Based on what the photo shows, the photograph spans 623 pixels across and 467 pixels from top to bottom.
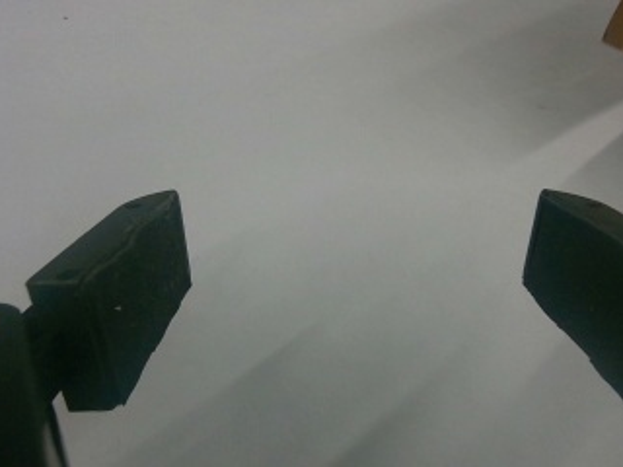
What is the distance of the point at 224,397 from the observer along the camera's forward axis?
0.382 ft

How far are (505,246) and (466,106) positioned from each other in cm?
8.8

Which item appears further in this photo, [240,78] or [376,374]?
[240,78]

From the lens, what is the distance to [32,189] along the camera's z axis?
16.2cm

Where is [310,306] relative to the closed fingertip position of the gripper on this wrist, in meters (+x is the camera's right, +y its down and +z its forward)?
(-0.010, 0.028, 0.028)

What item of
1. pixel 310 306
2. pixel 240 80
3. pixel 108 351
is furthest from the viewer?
pixel 240 80

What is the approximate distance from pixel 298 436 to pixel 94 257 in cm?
7.1

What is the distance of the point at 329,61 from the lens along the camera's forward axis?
228 mm

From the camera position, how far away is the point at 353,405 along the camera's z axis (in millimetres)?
116

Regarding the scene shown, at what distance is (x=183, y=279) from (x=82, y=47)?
18.9 cm

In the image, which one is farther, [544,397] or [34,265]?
[34,265]

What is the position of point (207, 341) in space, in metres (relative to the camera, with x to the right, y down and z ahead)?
(-0.031, 0.032, 0.127)

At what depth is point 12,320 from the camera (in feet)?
0.21

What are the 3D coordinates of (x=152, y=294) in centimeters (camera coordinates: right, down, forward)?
(-3.1, 1.2, 8.5)

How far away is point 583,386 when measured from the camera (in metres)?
0.12

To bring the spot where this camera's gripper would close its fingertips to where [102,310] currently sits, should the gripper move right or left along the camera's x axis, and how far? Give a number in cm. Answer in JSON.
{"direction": "left", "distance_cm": 4.3}

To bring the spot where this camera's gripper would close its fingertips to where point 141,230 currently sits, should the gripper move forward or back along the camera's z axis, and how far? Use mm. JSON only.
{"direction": "back", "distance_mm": 26}

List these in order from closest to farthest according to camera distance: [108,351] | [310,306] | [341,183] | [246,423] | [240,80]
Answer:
[108,351]
[246,423]
[310,306]
[341,183]
[240,80]

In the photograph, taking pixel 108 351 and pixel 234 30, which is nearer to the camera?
pixel 108 351

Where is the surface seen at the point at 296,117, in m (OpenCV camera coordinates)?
(-0.006, -0.054, 0.196)

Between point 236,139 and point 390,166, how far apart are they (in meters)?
0.07

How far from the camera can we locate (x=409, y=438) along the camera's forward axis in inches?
4.36

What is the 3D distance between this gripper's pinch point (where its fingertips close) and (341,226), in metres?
0.05

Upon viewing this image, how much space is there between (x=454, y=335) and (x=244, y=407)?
66 mm

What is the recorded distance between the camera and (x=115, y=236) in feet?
0.26

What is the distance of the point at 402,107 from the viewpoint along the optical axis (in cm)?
20.4
